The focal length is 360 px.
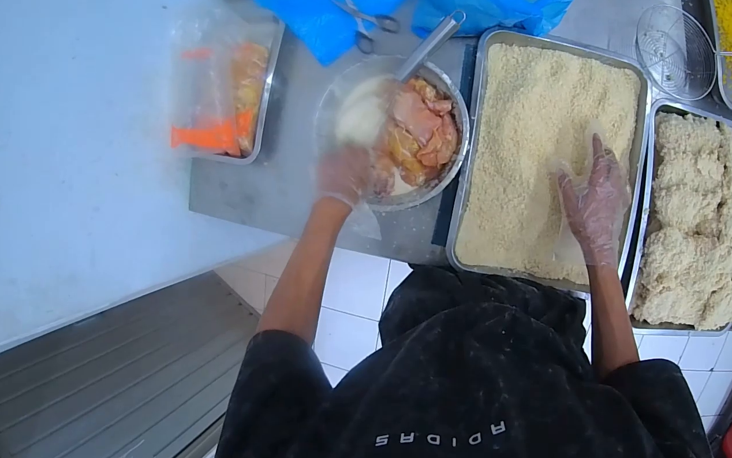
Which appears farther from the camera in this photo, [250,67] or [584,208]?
[250,67]

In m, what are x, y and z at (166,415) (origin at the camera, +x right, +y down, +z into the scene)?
(-0.655, 0.604, 0.899)

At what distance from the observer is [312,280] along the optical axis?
0.414 meters

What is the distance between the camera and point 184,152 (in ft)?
2.104

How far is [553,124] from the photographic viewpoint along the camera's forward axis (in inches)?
18.70

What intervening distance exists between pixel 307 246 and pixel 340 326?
116.3 cm

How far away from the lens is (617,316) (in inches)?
13.75

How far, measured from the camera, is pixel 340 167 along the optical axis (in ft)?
1.564

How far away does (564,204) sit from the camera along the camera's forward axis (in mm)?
431

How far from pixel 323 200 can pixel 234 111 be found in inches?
12.35

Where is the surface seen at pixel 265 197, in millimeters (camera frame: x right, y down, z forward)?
(-195, -61, 669)

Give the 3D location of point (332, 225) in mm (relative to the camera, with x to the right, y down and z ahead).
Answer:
(-42, -4, 443)

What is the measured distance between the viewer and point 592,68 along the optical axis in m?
0.430

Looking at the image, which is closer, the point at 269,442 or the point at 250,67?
the point at 269,442

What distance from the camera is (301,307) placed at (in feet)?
1.294

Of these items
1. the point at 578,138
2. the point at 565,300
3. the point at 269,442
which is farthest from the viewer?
the point at 578,138

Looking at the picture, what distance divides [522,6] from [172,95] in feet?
2.019

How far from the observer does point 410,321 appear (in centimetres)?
45.4

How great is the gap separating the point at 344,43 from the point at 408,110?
205mm

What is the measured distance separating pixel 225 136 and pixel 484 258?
511 mm

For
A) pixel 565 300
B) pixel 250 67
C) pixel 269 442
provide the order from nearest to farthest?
pixel 269 442 < pixel 565 300 < pixel 250 67

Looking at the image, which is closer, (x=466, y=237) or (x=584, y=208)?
(x=584, y=208)

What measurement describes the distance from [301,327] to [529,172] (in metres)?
0.391
